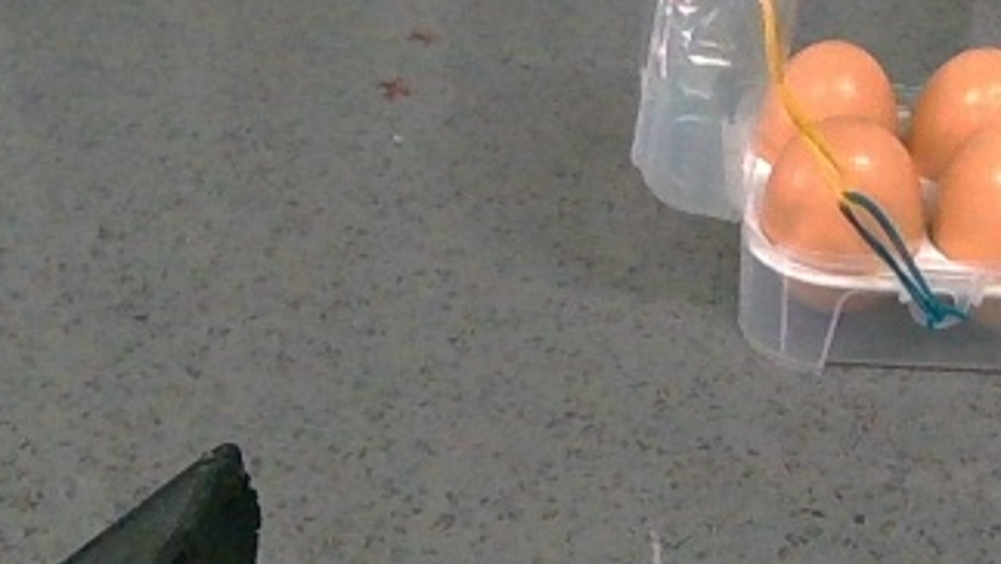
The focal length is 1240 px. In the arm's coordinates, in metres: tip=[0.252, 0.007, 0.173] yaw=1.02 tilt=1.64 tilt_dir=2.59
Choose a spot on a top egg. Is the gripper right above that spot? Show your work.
Top egg: pixel (832, 75)
Spot straight below the gripper: below the picture
Offset right in the picture ≈ 0.044 m
Offset up in the picture ≈ 0.253 m
Picture right, in the arm's axes = (cos(yaw), sin(yaw)) = (cos(1.02), sin(1.02)) = (0.523, 0.852)
Picture up, in the arm's axes = (-sin(yaw), cos(yaw)) = (-0.852, 0.523)
Move = offset right × picture right + offset up × picture up = 0.044 × (0.523, 0.852) + 0.253 × (-0.852, 0.523) = (-0.193, 0.170) m
Goal = tip + move = (0.252, 0.007) + (-0.193, 0.170) = (0.059, 0.177) m
Length of the move = √((-0.193)² + 0.170²) = 0.257 m
Lined up (within 0.02 m)? 0.257 ≥ 0.02, so no
